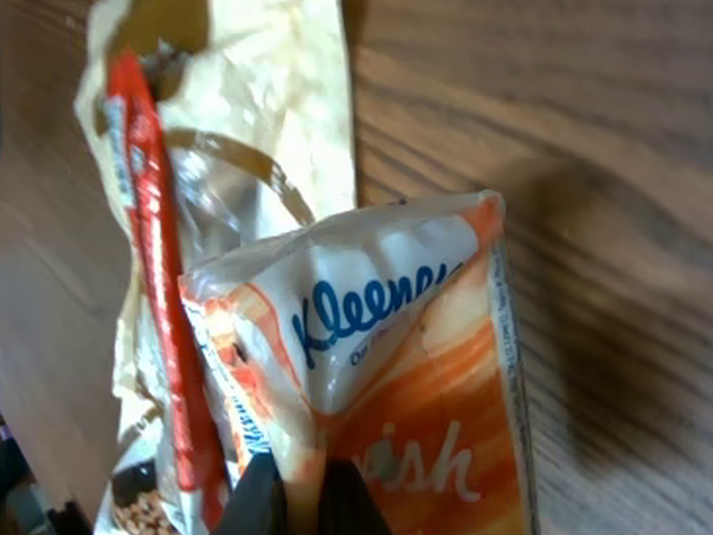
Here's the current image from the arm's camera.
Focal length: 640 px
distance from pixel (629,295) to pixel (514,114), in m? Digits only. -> 0.041
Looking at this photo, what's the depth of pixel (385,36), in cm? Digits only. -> 14.7
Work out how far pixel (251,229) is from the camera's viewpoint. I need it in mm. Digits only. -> 171
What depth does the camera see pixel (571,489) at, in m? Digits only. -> 0.137
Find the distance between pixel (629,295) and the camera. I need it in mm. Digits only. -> 119
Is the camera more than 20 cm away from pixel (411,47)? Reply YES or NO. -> NO
